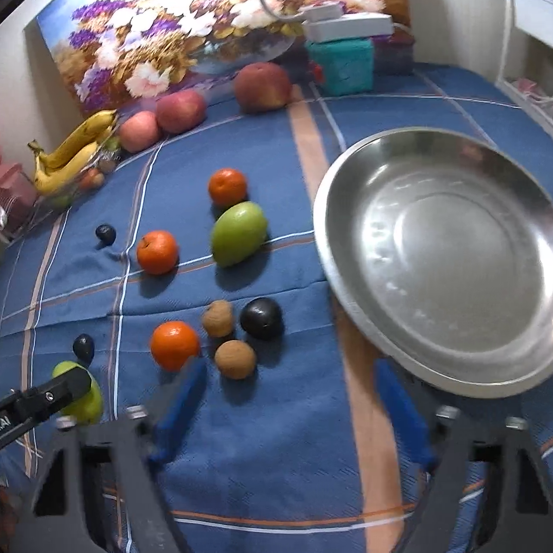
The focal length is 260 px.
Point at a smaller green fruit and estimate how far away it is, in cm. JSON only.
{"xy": [239, 233], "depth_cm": 18.5}
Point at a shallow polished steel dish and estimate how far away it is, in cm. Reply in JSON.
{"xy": [449, 256], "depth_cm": 17.7}
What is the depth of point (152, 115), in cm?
30.6
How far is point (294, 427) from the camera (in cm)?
15.2
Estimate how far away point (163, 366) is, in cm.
16.4
